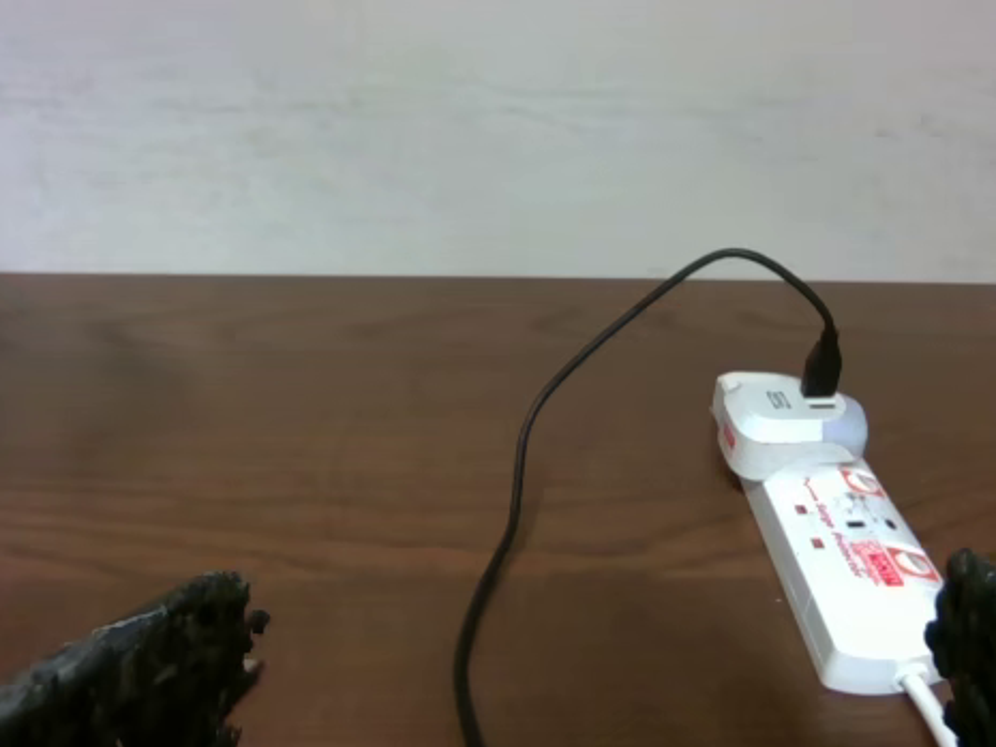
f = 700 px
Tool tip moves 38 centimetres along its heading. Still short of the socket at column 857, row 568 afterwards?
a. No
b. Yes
a.

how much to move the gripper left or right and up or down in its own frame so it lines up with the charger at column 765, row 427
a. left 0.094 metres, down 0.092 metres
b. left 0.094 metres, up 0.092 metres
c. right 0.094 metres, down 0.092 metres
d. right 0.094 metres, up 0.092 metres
c.

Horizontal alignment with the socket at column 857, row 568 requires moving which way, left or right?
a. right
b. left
a.

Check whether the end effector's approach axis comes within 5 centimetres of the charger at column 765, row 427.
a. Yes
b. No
b.

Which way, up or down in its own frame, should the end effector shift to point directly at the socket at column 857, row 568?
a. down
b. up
a.

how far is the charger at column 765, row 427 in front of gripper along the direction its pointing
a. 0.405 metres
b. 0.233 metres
b.

